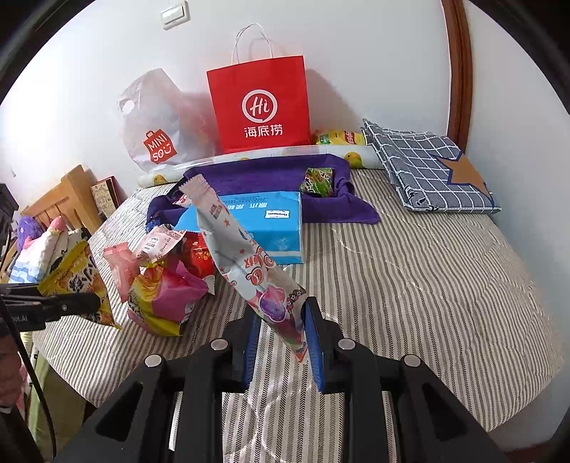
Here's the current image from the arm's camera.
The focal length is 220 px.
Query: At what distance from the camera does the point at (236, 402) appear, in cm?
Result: 14.7
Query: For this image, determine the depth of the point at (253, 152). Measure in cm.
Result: 46.9
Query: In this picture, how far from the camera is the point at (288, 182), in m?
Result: 0.423
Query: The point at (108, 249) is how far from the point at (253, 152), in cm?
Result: 37.8
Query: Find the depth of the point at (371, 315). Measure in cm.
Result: 19.8
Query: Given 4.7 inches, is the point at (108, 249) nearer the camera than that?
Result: no
